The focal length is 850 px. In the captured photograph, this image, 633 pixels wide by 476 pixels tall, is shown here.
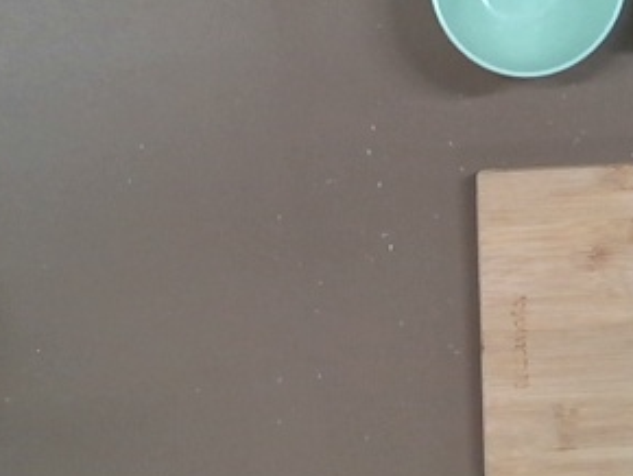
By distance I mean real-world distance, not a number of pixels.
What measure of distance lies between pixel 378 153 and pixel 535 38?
131 mm

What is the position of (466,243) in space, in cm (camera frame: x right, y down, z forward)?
(10.6, 0.4, 58.9)

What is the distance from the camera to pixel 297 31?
57.4 centimetres

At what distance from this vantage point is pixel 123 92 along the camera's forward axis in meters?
0.595

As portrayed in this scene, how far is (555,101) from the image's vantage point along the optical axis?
0.564 m

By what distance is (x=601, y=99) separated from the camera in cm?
56.1

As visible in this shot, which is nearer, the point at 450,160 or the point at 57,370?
the point at 450,160

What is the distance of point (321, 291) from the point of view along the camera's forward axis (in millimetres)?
607

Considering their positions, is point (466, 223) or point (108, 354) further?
point (108, 354)

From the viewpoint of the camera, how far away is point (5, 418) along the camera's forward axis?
0.653 m

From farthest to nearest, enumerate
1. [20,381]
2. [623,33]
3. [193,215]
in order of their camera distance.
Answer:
[20,381] → [193,215] → [623,33]

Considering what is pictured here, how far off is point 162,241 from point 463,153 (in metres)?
0.221

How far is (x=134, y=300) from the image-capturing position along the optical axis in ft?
2.046

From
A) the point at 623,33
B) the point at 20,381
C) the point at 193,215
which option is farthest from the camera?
the point at 20,381

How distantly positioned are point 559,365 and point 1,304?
0.404 m

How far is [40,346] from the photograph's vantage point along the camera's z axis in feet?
2.094

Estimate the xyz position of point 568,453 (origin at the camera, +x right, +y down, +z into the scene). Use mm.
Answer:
(182, 155, 596)

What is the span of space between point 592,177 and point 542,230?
0.049 meters

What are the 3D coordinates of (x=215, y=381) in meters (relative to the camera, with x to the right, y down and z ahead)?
(-0.073, 0.104, 0.629)

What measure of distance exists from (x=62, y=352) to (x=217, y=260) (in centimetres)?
13.6

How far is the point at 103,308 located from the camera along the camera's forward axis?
627mm

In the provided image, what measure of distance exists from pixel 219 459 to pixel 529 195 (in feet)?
0.986

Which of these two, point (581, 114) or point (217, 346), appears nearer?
point (581, 114)
